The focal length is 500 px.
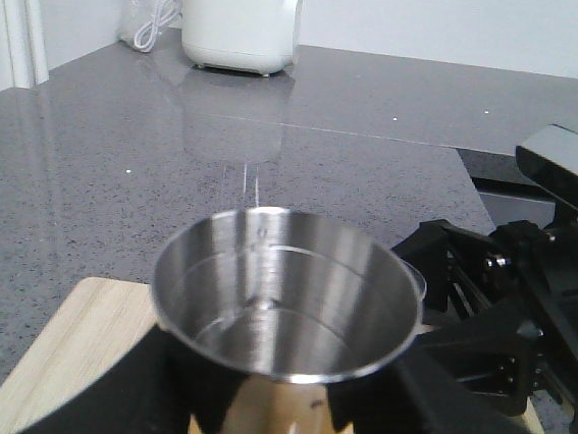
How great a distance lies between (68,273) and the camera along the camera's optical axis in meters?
0.361

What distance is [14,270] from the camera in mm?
357

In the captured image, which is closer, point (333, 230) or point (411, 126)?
point (333, 230)

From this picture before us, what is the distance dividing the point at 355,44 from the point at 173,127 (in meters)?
0.698

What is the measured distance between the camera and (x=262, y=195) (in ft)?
1.643

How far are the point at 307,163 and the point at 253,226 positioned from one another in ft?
1.585

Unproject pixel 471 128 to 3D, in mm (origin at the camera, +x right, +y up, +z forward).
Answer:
(278, 135, 772)

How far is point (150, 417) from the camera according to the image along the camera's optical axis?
0.234ft

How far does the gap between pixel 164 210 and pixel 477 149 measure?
44.9 centimetres

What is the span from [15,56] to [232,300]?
0.710m

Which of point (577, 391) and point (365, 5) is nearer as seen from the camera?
point (577, 391)

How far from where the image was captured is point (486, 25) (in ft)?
3.786

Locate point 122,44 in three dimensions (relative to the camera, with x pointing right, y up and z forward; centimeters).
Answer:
(-33.5, 34.8, 99.4)

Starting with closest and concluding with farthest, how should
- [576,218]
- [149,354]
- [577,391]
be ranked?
[149,354]
[577,391]
[576,218]

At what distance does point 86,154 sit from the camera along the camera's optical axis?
1.758ft

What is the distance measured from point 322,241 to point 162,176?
42.6 cm

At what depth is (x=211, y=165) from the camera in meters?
0.548

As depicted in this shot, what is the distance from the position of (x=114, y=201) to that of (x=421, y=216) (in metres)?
0.294

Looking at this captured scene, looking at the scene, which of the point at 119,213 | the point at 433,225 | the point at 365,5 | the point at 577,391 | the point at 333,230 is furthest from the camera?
the point at 365,5

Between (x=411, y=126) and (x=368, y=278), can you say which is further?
(x=411, y=126)

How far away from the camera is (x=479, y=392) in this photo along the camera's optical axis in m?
0.245

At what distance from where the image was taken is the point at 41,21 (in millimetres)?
696

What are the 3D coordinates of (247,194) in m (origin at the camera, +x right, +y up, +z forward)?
(-0.042, 0.023, 0.499)
